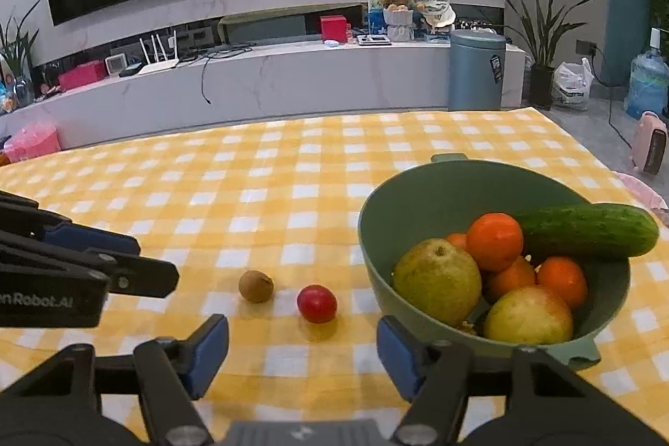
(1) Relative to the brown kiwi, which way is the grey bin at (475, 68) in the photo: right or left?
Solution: Right
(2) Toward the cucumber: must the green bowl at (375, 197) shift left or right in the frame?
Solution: Right
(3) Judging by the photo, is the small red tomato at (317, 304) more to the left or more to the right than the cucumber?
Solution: Left
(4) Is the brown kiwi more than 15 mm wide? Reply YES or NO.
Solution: YES
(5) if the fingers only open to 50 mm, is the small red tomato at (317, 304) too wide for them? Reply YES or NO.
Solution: NO
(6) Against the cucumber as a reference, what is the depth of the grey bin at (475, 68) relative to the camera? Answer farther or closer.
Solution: Farther
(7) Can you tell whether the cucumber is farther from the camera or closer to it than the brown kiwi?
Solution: Closer
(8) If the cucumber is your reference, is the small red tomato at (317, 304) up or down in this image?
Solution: Down
